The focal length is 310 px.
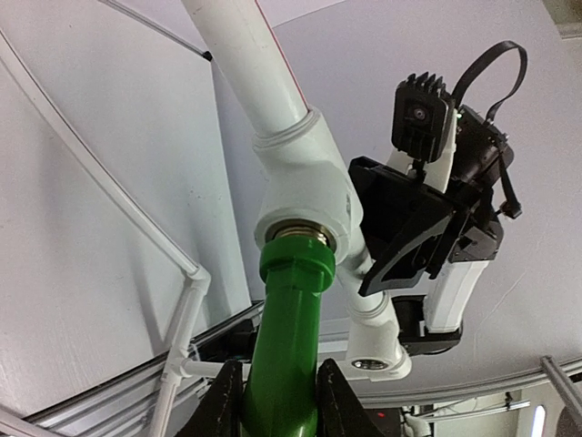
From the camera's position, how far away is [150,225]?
507mm

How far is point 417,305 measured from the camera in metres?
0.462

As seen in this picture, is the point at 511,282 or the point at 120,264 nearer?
the point at 120,264

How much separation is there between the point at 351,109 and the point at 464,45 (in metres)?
0.336

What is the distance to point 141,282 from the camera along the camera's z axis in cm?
48.1

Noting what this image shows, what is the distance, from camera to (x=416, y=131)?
0.175 m

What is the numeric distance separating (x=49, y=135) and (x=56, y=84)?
0.301 feet

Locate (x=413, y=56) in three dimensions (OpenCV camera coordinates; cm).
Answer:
(31.4, -37.7, 64.1)

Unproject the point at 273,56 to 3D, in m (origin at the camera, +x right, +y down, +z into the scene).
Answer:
(-0.004, -0.056, 0.102)

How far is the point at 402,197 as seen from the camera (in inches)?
8.08

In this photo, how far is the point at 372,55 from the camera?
0.682 m

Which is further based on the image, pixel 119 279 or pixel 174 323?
pixel 174 323

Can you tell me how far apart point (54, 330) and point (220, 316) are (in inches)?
15.17

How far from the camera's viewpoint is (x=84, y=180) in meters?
0.413

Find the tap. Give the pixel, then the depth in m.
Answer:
[289, 346], 0.083 m

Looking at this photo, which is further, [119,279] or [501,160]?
[119,279]

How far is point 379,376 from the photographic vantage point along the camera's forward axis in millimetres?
302

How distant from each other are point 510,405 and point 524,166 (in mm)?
2443
